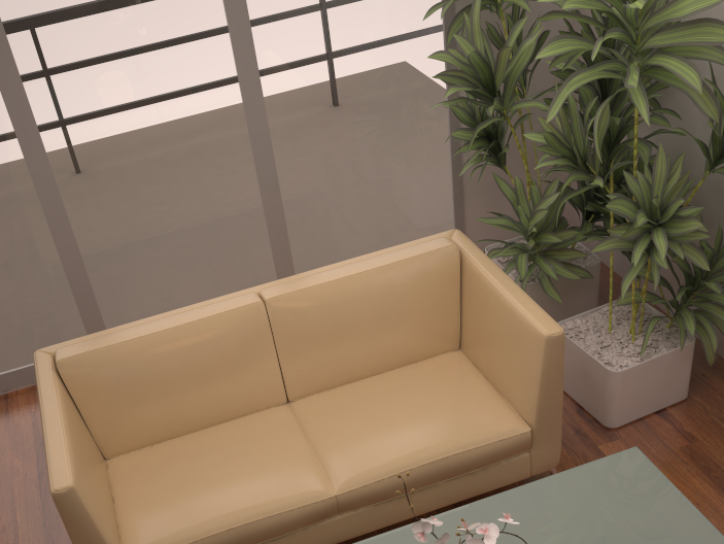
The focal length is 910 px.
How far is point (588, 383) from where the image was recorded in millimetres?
3864

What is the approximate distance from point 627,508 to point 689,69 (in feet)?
4.47

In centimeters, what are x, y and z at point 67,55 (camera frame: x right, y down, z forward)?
(-125, -92, 396)

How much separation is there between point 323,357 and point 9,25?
188 cm

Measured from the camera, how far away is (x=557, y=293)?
416 centimetres

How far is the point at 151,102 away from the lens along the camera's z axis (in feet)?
13.7

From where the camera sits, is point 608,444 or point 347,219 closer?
point 608,444

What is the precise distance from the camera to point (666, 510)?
268 cm

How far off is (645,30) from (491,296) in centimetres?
102

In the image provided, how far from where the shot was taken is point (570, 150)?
3348 mm

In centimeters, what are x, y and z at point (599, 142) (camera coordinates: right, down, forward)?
(84, -45, 336)

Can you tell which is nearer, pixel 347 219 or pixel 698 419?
pixel 698 419

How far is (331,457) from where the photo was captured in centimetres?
326

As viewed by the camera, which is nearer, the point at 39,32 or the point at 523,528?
the point at 523,528

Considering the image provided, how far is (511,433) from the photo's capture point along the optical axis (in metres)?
3.28

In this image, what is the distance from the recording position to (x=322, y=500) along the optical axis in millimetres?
3100

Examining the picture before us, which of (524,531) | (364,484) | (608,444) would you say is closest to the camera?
(524,531)

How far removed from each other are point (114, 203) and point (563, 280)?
7.04 feet

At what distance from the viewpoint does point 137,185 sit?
4319mm

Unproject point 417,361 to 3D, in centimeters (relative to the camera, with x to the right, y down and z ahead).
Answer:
(23, 36, 371)

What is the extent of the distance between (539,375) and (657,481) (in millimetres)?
581

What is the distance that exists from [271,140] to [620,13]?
191 cm

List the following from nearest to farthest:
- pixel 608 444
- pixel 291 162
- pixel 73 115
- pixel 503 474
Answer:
pixel 503 474 < pixel 608 444 < pixel 73 115 < pixel 291 162
